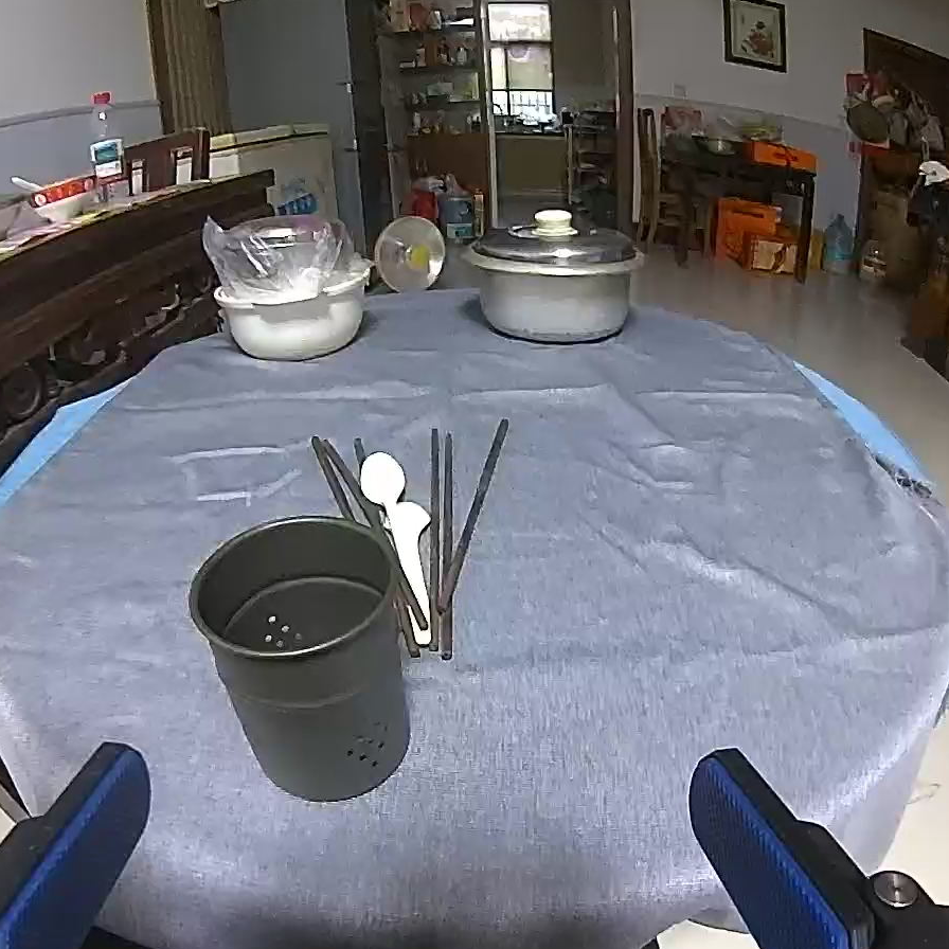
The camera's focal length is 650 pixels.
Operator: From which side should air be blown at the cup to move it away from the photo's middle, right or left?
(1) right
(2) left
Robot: (1) right
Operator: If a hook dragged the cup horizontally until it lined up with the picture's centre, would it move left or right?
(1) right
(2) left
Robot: (1) right
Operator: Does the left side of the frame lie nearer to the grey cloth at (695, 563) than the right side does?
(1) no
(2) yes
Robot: (1) no
